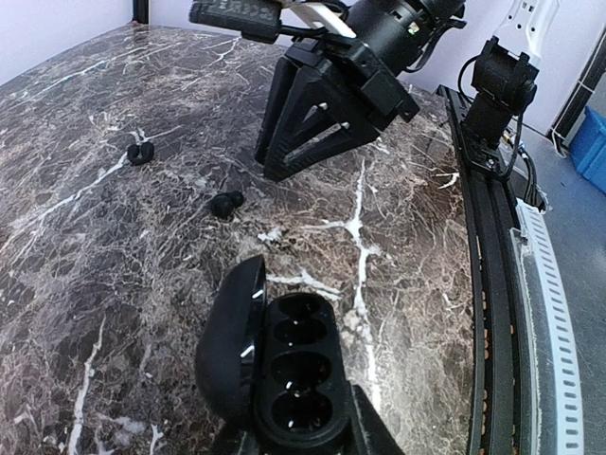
* **distance from camera to point (347, 230):** 26 centimetres
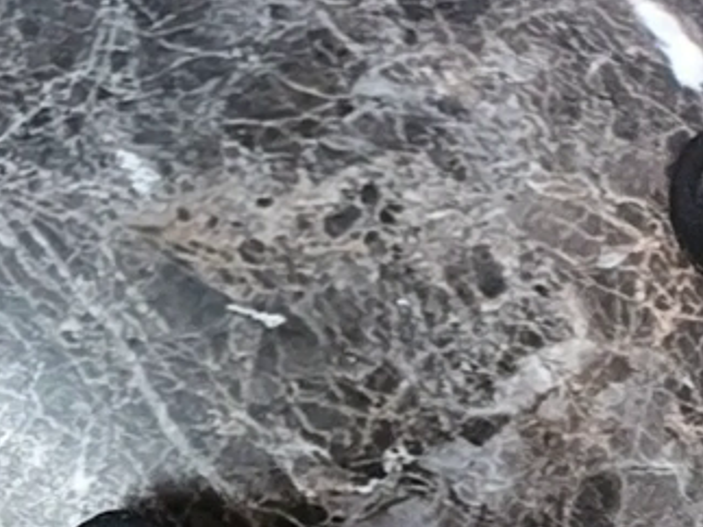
* **distance from camera to point (35, 86):** 11 centimetres
